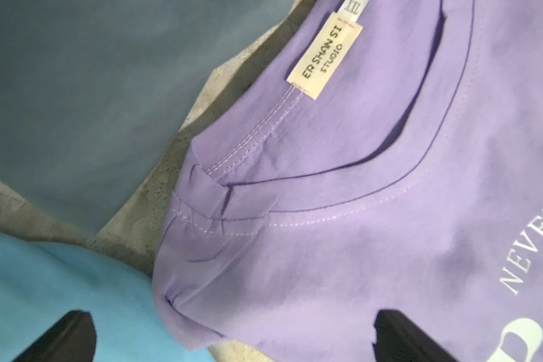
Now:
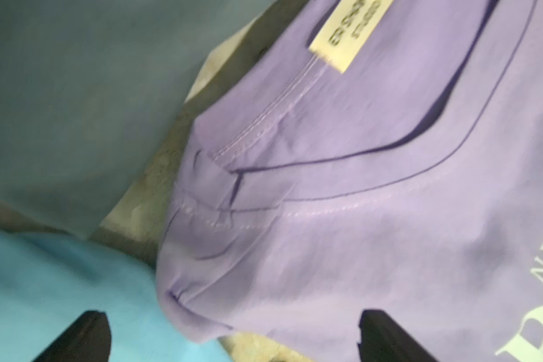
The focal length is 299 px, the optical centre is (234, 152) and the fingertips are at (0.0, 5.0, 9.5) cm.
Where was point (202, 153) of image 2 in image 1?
[198, 168]
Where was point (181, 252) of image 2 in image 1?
[177, 256]
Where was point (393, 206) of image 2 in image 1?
[368, 218]
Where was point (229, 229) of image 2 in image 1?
[220, 236]
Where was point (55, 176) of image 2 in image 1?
[71, 180]
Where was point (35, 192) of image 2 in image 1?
[53, 195]
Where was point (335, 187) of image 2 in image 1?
[314, 200]
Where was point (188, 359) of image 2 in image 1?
out of view
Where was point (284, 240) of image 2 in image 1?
[271, 249]
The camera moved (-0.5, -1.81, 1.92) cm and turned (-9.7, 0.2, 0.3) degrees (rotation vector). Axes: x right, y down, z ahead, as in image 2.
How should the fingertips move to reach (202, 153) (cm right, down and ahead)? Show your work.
In image 1: (198, 168)
Lens distortion: small
Corrected for the turn = (198, 168) rotated by (9.7, -0.2, -0.3) degrees = (197, 117)
Disparity in y = 117 - 153 = -36 px
Pixels from centre = 117 - 152 = -35 px
Depth = (focal length * move down - pixels from centre * move ahead) / disparity = (299 * (-1.81) - (-35) * 1.92) / (-36) = (-541.19 - (-67.2)) / (-36) = -473.99 / (-36) = 13.2 cm
Right of the camera = (x - centre x) * depth / focal length = (202 - 234) * 13.2 / 299 = -1.4 cm
Down from the camera = (y - centre y) * depth / focal length = (153 - 152) * 13.2 / 299 = 0.0 cm
Offset = (right, down, depth) - fingertips = (-1.4, 0.0, 13.2) - (0.0, 5.0, 9.5) = (-1.4, -5.0, 3.7) cm
If I closed now, would that point be between the fingertips? no
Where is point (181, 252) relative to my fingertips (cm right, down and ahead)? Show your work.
In image 1: (177, 256)
Lens distortion: small
Corrected for the turn = (177, 256) rotated by (9.7, -0.2, -0.3) degrees = (179, 202)
Disparity in y = 202 - 252 = -50 px
Pixels from centre = 202 - 152 = 50 px
Depth = (focal length * move down - pixels from centre * move ahead) / disparity = (299 * (-1.81) - 50 * 1.92) / (-50) = (-541.19 - 96) / (-50) = -637.19 / (-50) = 12.7 cm
Right of the camera: about -2.2 cm
Down from the camera: about 4.0 cm
Offset = (right, down, depth) - fingertips = (-2.2, 4.0, 12.7) - (0.0, 5.0, 9.5) = (-2.2, -1.0, 3.2) cm
If I closed now, would that point be between the fingertips? no
